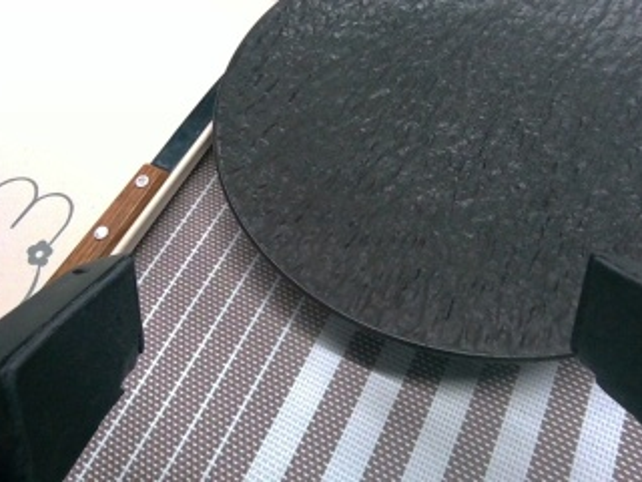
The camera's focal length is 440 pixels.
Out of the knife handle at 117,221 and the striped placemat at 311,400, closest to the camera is the striped placemat.
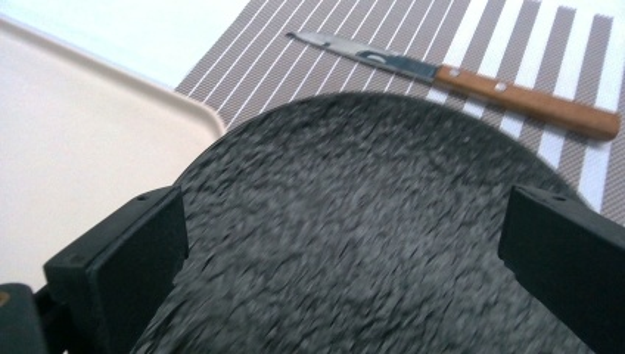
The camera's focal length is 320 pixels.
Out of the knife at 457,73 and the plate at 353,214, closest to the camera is the plate.
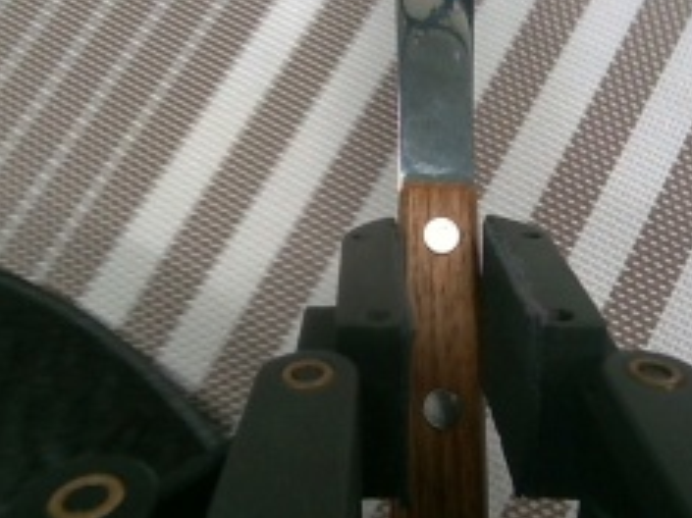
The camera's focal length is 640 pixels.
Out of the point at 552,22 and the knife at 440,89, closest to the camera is the knife at 440,89.
